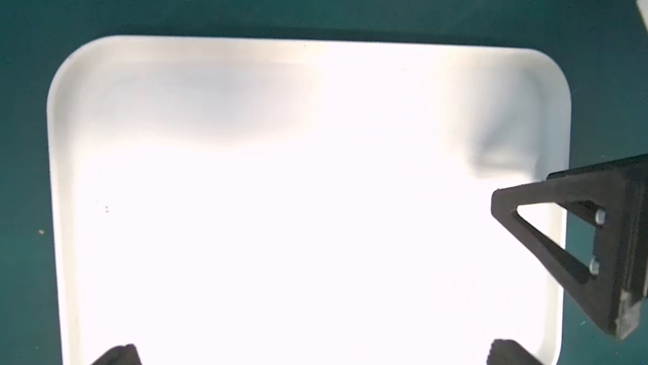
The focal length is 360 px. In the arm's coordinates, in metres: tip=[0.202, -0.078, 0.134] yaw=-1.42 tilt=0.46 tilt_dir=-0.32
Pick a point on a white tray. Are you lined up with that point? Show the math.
White tray: at (280, 240)
Going straight down, the gripper lands at: (269, 214)
Error right in the picture ≈ 0.007 m
Error up in the picture ≈ -0.015 m
Picture right, in the arm's axes = (cos(yaw), sin(yaw)) = (cos(-1.42), sin(-1.42)) = (0.150, -0.989)
Picture up, in the arm's axes = (-sin(yaw), cos(yaw)) = (0.989, 0.150)
Move = error right · picture right + error up · picture up = 0.007 · (0.150, -0.989) + (-0.015) · (0.989, 0.150) = (-0.014, -0.009) m
Target = tip + move = (0.202, -0.078) + (-0.014, -0.009) = (0.188, -0.087) m
Distance to move = √((-0.014)² + (-0.009)²) = 0.017 m
Lined up (within 0.02 m)? 0.017 < 0.02, so yes
